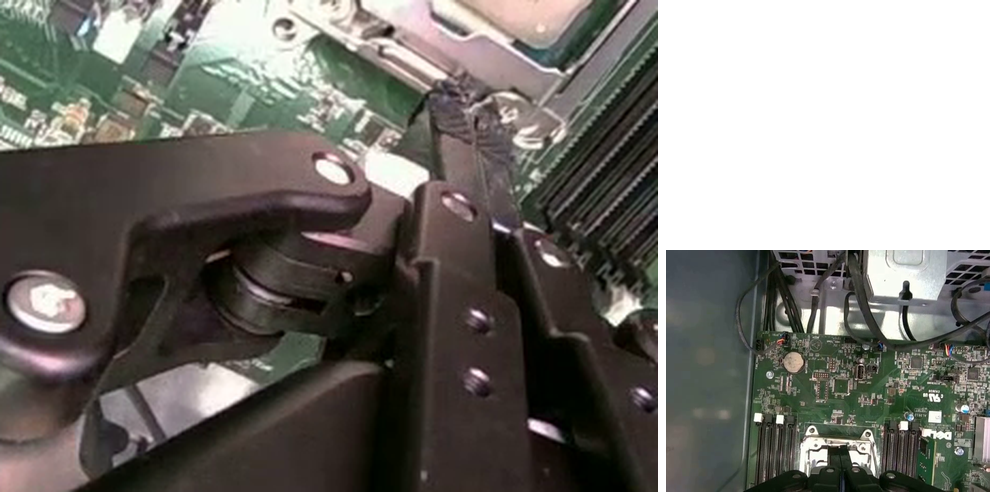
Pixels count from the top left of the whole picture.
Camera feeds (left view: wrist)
Nearer to camera: pixel <441, 454>, or pixel <353, 30>?
Pixel <441, 454>.
Nearer to camera: pixel <620, 461>, or pixel <417, 22>?
Pixel <620, 461>.
Nearer to camera: pixel <434, 28>, or pixel <182, 247>?
Pixel <182, 247>.
